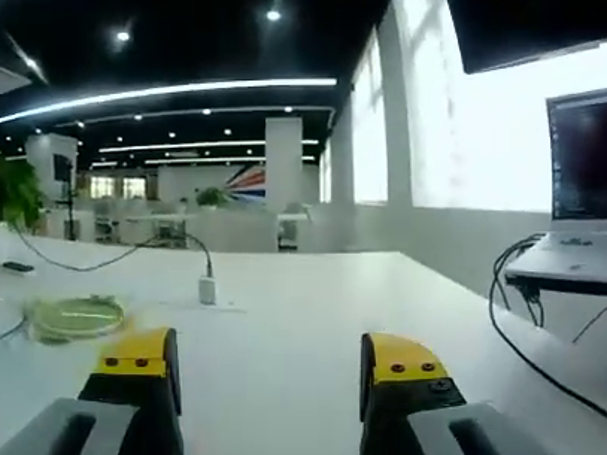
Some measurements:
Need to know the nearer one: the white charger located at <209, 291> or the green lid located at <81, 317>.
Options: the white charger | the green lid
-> the green lid
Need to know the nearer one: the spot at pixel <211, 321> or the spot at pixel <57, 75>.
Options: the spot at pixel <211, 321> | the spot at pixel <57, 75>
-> the spot at pixel <211, 321>
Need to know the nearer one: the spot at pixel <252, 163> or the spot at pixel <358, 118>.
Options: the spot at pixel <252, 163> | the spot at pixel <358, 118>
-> the spot at pixel <358, 118>
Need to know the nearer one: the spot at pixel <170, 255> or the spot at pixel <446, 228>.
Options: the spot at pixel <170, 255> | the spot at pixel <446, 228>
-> the spot at pixel <170, 255>
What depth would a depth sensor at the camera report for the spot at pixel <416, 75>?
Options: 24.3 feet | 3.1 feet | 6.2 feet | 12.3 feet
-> 6.2 feet
